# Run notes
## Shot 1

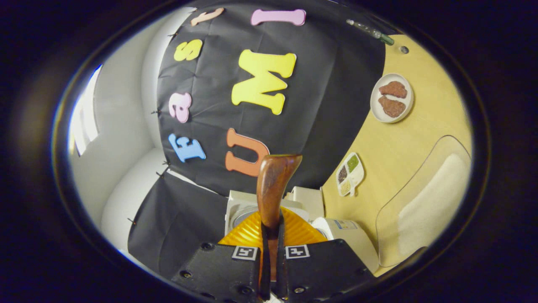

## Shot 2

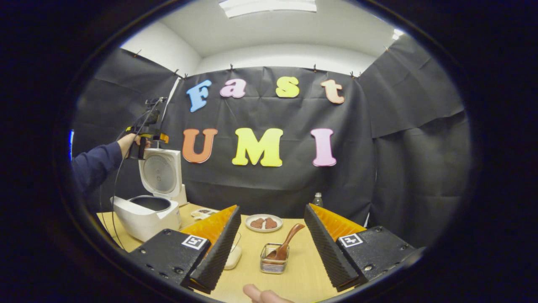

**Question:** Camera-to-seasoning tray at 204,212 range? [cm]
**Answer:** 67 cm.

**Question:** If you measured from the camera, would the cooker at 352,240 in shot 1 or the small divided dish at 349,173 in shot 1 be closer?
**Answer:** The cooker.

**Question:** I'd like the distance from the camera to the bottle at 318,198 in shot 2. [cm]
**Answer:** 59 cm.

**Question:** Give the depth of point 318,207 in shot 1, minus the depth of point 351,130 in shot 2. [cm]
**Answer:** -31 cm.

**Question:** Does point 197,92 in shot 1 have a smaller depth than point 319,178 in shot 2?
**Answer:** Yes.

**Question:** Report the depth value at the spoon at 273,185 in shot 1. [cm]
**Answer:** 9 cm.

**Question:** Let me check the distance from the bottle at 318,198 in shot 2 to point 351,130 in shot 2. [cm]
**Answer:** 68 cm.

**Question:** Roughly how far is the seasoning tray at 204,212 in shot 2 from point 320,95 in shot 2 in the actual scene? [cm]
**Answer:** 130 cm.

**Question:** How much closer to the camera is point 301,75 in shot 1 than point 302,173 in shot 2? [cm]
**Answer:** 38 cm.

